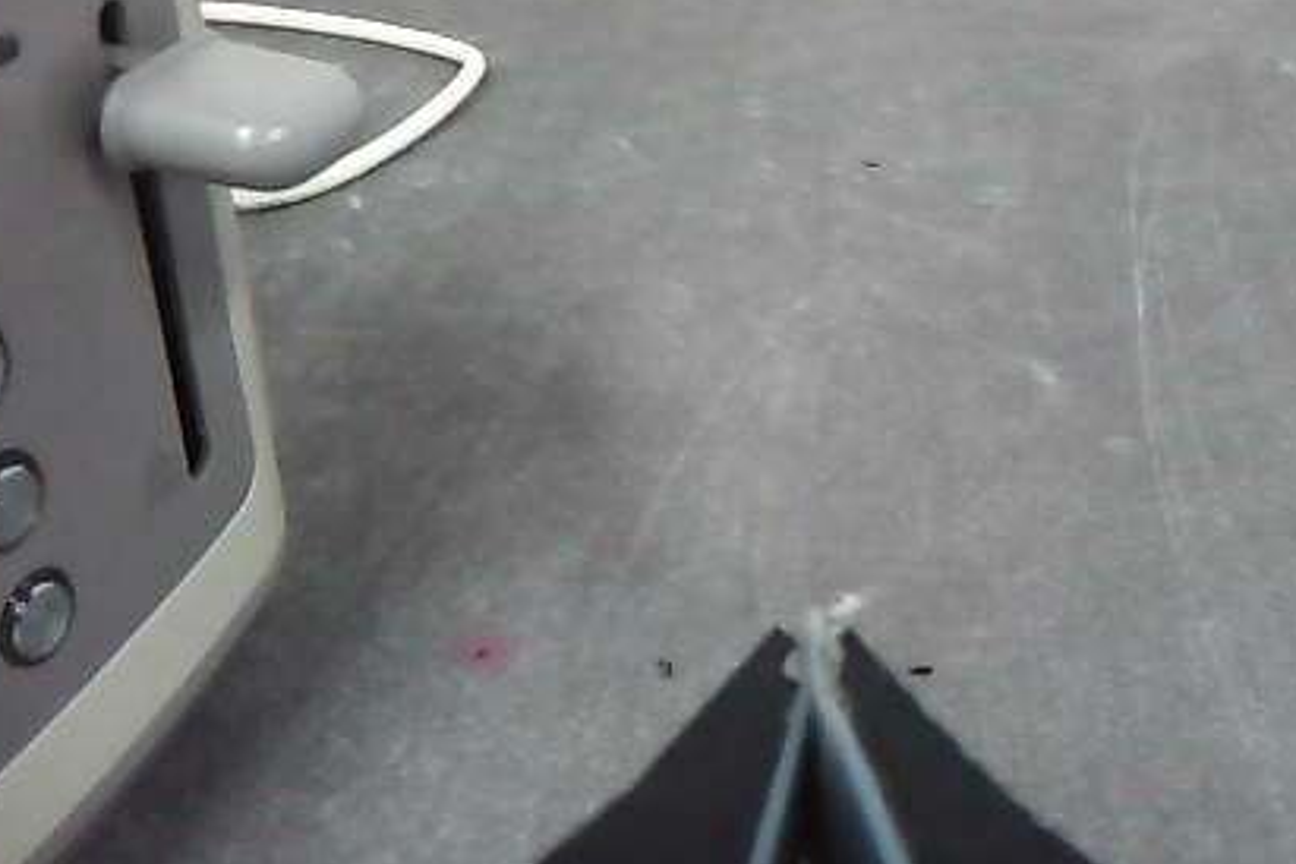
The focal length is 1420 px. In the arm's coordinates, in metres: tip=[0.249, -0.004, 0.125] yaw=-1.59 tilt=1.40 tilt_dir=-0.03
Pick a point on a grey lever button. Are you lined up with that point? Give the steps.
Grey lever button: pixel (231, 115)
Going straight down, the gripper lands: below the image
Offset right in the image: about -0.082 m
Offset up in the image: about 0.078 m
Image right, in the arm's axes = (cos(yaw), sin(yaw)) = (cos(-1.59), sin(-1.59)) = (-0.019, -1.000)
Image up, in the arm's axes = (-sin(yaw), cos(yaw)) = (1.000, -0.019)
Move = offset right * image right + offset up * image up = -0.082 * (-0.019, -1.000) + 0.078 * (1.000, -0.019) = (0.080, 0.081) m
Target = tip + move = (0.249, -0.004) + (0.080, 0.081) = (0.329, 0.077) m
Distance to move = sqrt(0.080^2 + 0.081^2) = 0.114 m
Lined up (within 0.02 m)? 0.114 >= 0.02, so no
